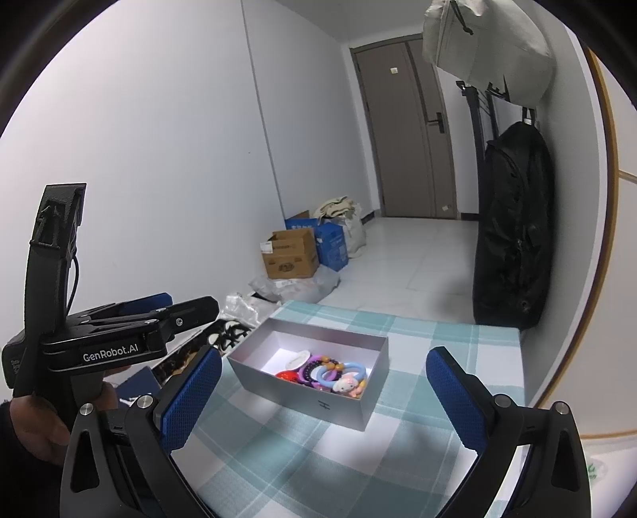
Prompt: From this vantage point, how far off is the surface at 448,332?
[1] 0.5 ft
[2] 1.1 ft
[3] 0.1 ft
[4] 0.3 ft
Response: 2

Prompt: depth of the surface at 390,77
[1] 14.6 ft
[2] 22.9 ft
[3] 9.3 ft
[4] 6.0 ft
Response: 4

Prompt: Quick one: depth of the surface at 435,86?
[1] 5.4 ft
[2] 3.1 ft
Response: 1

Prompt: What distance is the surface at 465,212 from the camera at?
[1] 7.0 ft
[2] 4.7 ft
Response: 1

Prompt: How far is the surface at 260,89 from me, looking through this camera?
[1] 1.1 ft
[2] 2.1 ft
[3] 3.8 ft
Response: 3

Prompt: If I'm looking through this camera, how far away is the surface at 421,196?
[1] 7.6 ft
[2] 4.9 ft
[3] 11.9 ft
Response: 1

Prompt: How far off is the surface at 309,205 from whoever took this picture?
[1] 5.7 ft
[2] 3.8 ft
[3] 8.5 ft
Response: 1

